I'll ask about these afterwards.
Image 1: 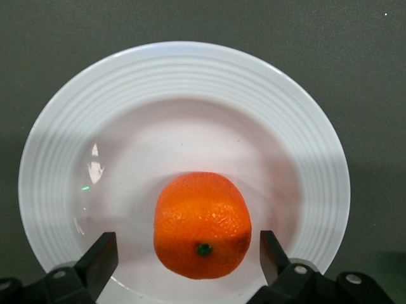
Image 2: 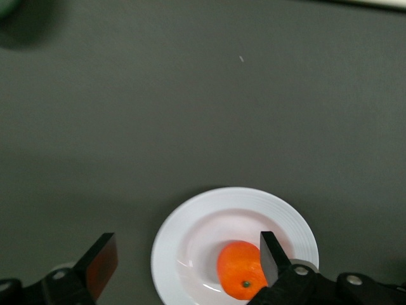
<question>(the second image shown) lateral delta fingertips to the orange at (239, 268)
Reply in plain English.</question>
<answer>About 5.3 cm to the right, I think.</answer>
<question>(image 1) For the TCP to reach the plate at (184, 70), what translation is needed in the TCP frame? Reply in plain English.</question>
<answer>It needs 0.2 cm to the left, 11.3 cm up and 1.1 cm back.</answer>
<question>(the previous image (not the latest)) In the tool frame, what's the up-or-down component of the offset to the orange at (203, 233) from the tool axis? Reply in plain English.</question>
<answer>2.2 cm up in the wrist view.</answer>
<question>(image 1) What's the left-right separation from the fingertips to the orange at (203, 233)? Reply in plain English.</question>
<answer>Approximately 0.9 cm to the right.</answer>
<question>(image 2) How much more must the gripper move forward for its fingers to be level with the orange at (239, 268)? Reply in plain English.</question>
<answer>12.7 cm more.</answer>
